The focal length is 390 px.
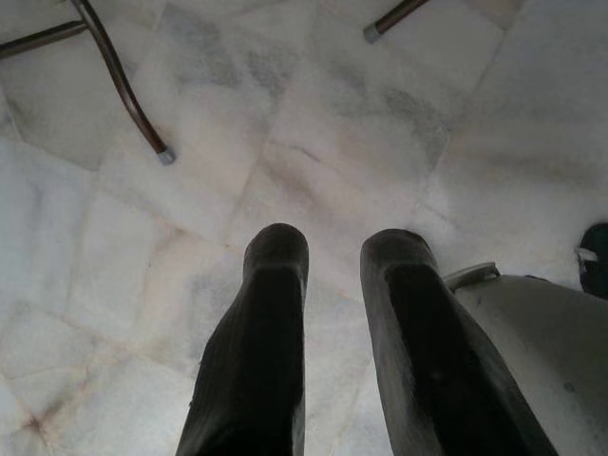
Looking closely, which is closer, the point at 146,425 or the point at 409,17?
the point at 409,17

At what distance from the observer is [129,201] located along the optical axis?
668 mm

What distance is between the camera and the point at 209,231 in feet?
2.136

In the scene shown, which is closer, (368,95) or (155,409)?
(368,95)

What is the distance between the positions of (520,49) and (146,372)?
31.82 inches

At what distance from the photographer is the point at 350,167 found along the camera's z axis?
616 mm

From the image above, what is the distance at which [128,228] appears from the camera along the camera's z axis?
671mm

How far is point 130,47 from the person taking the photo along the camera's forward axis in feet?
2.187

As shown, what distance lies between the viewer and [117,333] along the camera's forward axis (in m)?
0.685

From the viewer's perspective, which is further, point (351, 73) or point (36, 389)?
point (36, 389)

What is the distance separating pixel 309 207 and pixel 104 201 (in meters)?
0.364

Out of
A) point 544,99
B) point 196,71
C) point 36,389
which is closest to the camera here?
point 544,99

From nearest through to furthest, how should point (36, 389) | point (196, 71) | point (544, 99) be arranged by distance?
point (544, 99)
point (196, 71)
point (36, 389)

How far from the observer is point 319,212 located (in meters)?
0.626

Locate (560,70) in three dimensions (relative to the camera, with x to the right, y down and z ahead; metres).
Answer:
(0.379, -0.230, 0.570)

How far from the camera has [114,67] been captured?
0.556 m

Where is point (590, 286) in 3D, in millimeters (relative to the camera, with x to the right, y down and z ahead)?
(428, 92, 573)

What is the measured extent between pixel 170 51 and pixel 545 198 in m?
0.652

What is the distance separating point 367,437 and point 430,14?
69.2 cm

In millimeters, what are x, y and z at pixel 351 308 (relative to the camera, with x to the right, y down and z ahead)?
(76, 136, 631)

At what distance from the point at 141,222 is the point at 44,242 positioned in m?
0.197

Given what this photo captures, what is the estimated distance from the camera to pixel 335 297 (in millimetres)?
633

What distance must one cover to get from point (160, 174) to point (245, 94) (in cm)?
19.8
